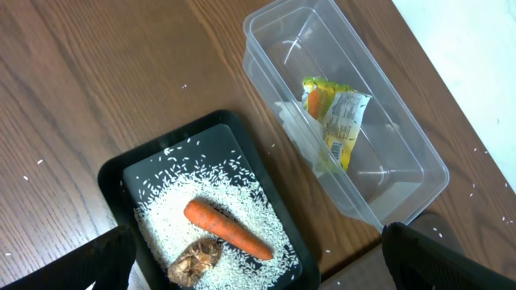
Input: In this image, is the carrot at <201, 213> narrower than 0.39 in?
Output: Nope
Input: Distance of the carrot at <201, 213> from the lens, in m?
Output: Somewhere near 0.33 m.
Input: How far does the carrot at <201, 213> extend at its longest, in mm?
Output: Looks like 132 mm.
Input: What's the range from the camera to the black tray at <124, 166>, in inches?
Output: It's roughly 13 in from the lens.
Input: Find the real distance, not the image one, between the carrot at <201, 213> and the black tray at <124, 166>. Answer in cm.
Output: 12 cm
